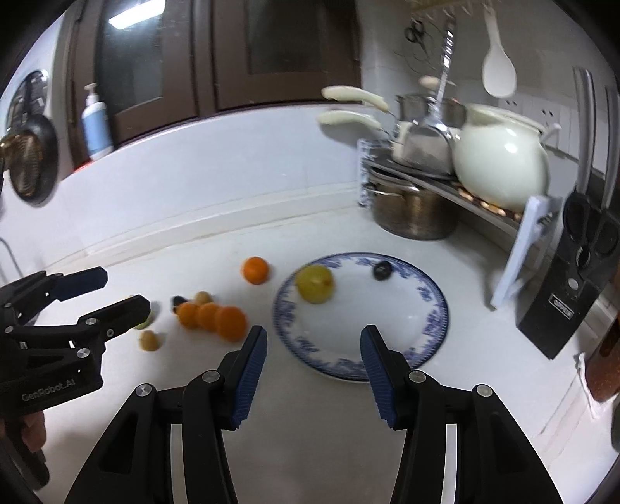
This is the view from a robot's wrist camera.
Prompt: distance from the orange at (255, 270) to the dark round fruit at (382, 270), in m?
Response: Approximately 0.176 m

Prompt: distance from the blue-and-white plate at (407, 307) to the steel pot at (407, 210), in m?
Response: Approximately 0.196 m

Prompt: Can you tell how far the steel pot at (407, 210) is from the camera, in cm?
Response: Approximately 39.8 cm

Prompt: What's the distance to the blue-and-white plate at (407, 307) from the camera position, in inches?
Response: Approximately 11.2 in

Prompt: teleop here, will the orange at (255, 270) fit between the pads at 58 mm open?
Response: Yes

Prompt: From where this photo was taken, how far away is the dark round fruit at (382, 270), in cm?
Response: Approximately 32.1 cm

